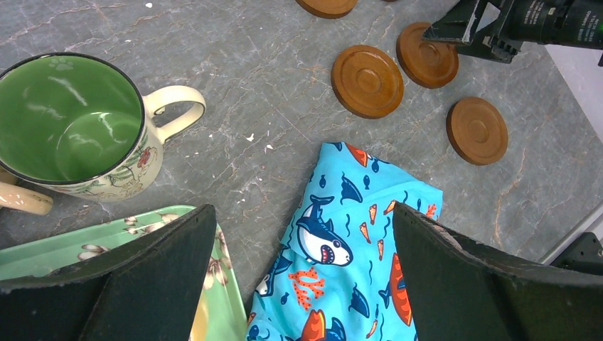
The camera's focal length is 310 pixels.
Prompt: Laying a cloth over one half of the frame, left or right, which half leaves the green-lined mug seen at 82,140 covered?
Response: left

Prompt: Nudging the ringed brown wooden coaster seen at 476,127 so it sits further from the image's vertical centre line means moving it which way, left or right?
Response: right

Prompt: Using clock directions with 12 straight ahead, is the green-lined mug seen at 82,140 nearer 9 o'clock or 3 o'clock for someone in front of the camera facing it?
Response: 3 o'clock

